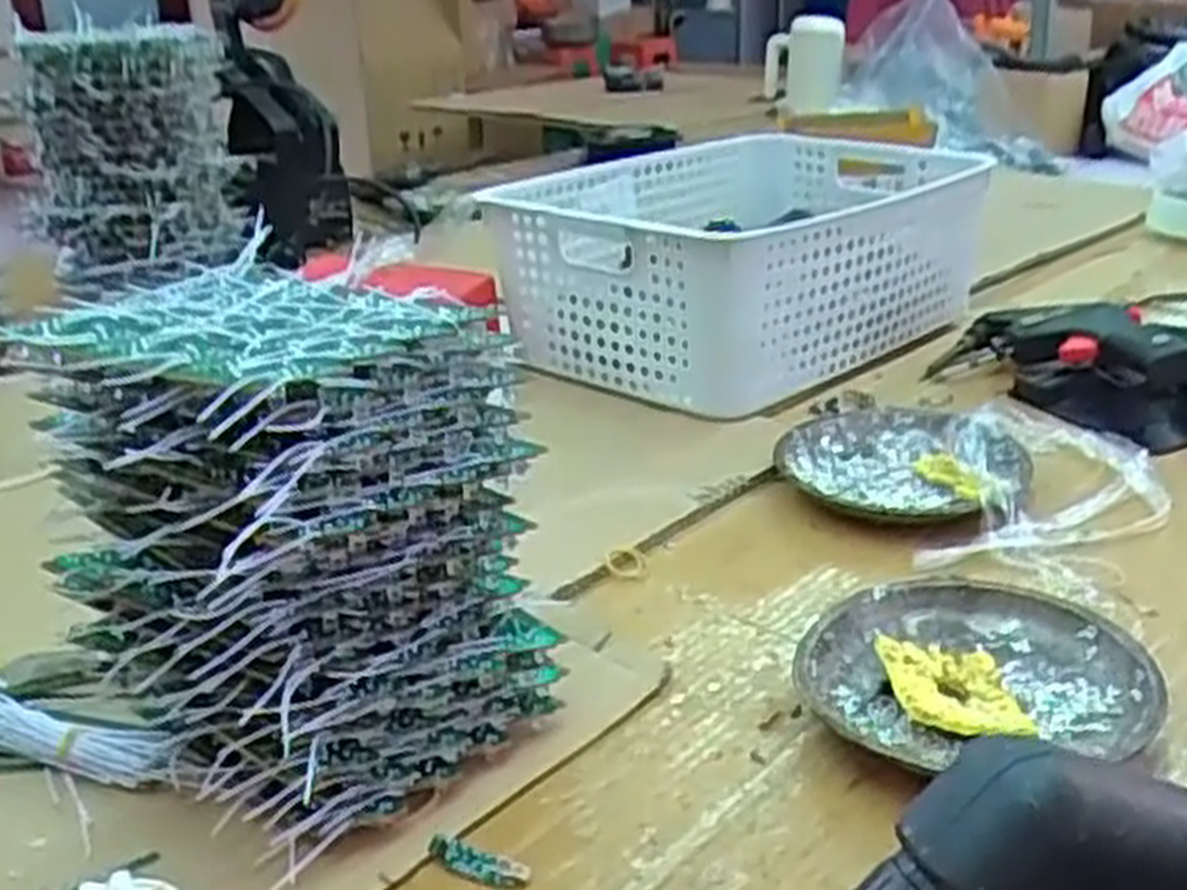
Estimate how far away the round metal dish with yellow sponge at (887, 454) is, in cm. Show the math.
Edges: (773, 462), (1031, 462)
Physical span ≈ 15.8 cm
Apparent span = 1031 - 773 = 258 px
Focal length ≈ 1220 px
Distance = focal length · physical span / apparent span = 1220 · 15.8 / 258 = 74.7 cm
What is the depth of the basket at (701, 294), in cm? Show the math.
Edges: (509, 324), (982, 225)
Physical span ≈ 39.2 cm
Apparent span = √((982 - 509)² + (324 - 225)²) = 483 px
Distance = focal length · physical span / apparent span = 1220 · 39.2 / 483 = 99.0 cm
